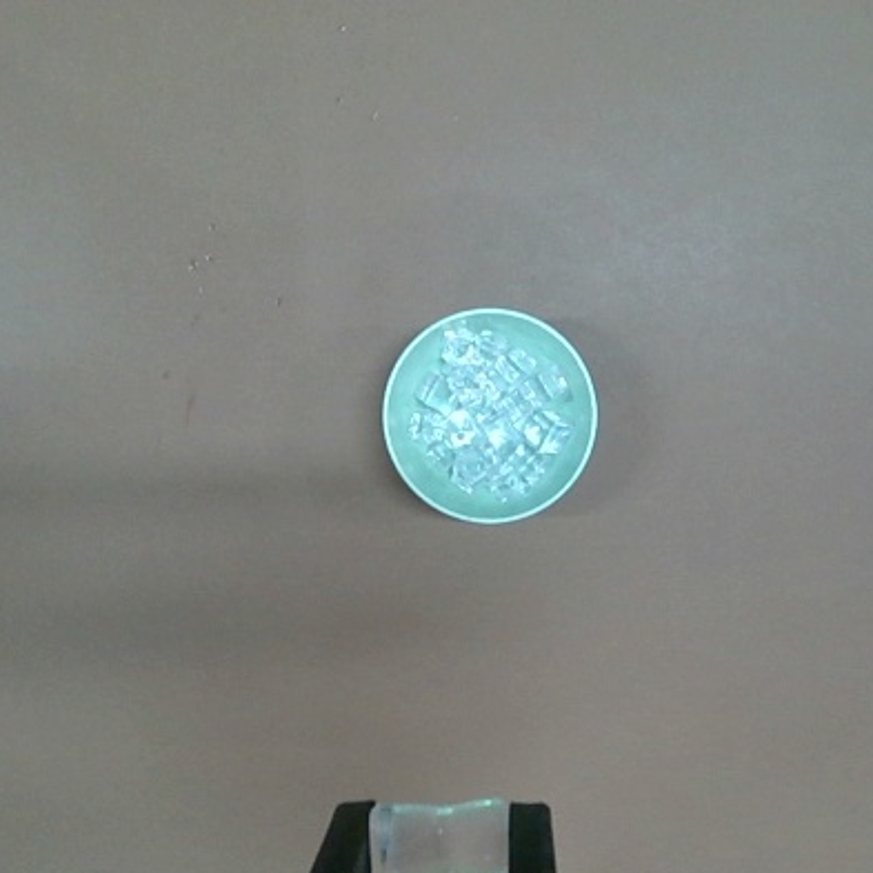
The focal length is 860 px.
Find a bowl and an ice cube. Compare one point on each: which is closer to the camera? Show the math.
Bowl: pixel (405, 472), depth ≈ 55.0 cm
Ice cube: pixel (438, 865), depth ≈ 14.7 cm
Comparison: 14.7 < 55.0
Answer: ice cube
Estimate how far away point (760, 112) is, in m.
0.545
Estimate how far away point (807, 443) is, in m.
0.591
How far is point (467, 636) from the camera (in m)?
0.622
